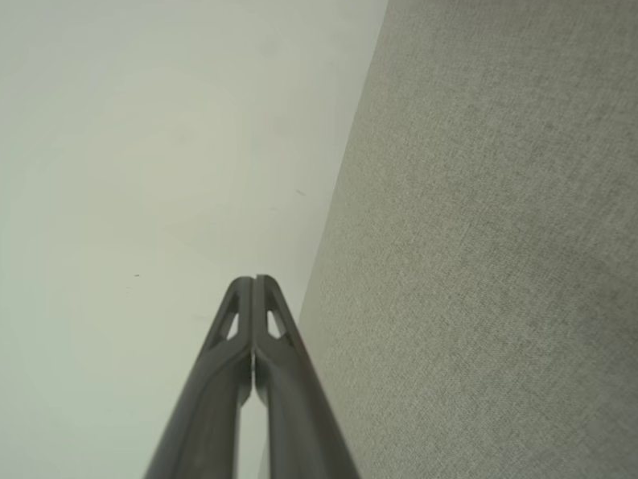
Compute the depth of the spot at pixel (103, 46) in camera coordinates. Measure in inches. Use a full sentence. The estimated depth of the spot at pixel (103, 46) from the camera is 19.4 in.
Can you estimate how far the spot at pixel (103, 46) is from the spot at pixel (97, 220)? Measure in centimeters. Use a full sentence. The spot at pixel (103, 46) lies at a distance from the spot at pixel (97, 220) of about 23.9 cm.
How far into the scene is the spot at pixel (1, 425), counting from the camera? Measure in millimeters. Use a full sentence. From the viewpoint of this photo, the spot at pixel (1, 425) is 607 mm away.
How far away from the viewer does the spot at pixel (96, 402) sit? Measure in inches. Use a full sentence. Seen from the camera, the spot at pixel (96, 402) lies at a depth of 25.3 in.
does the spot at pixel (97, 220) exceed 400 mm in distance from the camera Yes
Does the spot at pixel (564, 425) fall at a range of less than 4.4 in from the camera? No
